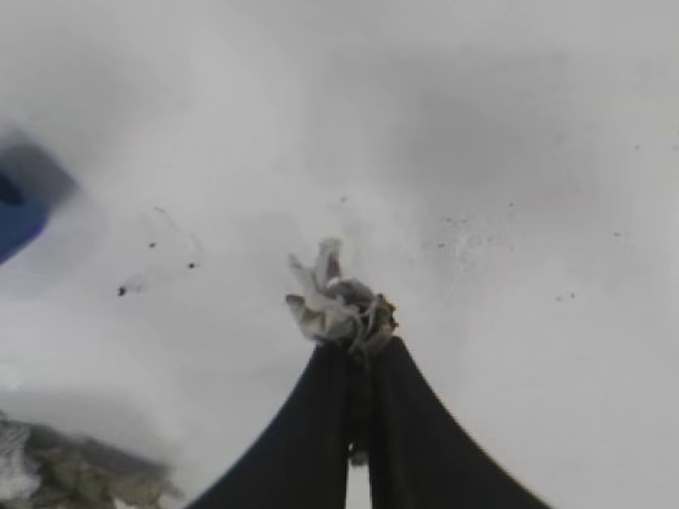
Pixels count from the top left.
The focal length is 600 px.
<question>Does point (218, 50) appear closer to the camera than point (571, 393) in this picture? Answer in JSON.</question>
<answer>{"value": true}</answer>
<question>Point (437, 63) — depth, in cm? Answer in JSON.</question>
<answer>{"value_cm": 11.9}</answer>
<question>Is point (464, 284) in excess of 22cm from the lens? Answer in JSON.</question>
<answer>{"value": false}</answer>
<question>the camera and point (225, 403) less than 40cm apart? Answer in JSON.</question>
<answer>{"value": true}</answer>
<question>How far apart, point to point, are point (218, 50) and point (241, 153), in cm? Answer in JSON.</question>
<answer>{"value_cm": 2.1}</answer>
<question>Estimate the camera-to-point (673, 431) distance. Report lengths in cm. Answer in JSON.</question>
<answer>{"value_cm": 16.1}</answer>
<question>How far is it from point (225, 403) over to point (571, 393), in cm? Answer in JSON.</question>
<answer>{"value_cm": 8.9}</answer>
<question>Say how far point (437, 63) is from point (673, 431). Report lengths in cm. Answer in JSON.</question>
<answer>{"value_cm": 11.8}</answer>
